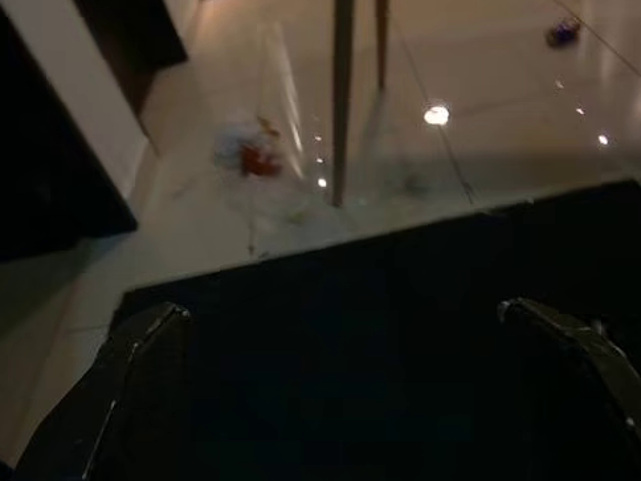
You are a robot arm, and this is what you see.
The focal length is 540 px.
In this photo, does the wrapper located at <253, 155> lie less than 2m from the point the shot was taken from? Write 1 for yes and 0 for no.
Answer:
1
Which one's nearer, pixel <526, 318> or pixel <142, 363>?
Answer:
Pixel <142, 363>.
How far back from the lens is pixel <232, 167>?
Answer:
1.494m.
